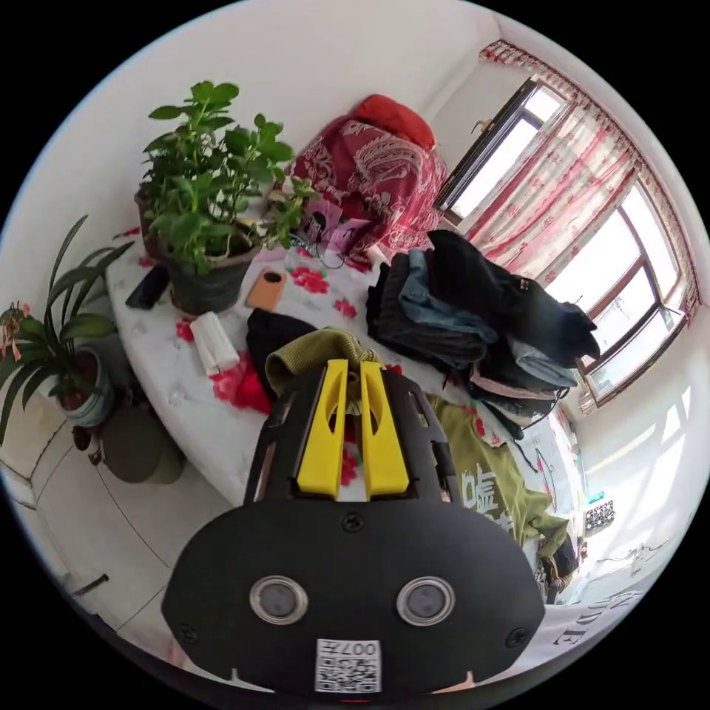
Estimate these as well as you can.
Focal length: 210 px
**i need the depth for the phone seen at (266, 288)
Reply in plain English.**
Maybe 58.2 centimeters.

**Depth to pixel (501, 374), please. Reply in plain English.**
Pixel (501, 374) sits about 60.7 centimeters away.

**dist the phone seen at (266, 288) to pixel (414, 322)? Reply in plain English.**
I'd say 45.6 centimeters.

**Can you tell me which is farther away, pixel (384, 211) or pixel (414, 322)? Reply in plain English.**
Pixel (384, 211).

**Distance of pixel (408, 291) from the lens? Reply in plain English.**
I'd say 54.5 centimeters.

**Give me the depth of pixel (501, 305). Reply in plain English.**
Close to 49.1 centimeters.

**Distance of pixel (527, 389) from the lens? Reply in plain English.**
That's 59.7 centimeters.

